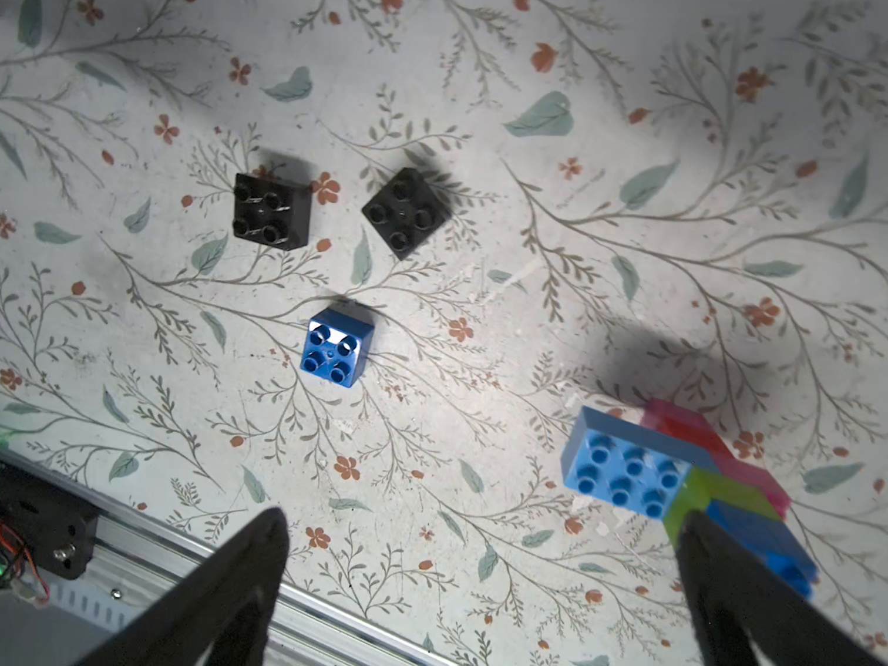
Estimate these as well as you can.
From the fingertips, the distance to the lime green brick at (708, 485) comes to 5 inches.
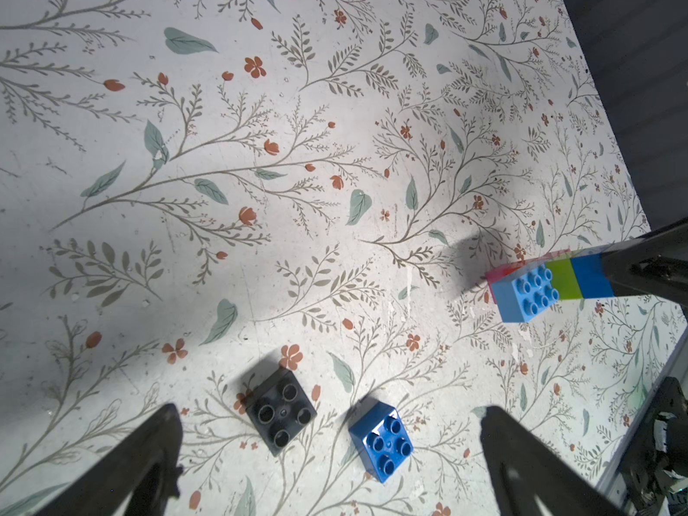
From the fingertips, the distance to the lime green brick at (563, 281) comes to 9 inches.
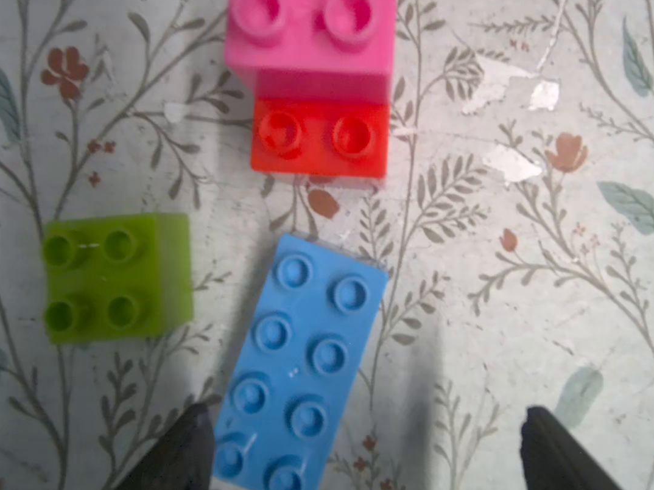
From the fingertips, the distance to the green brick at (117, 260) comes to 3 inches.
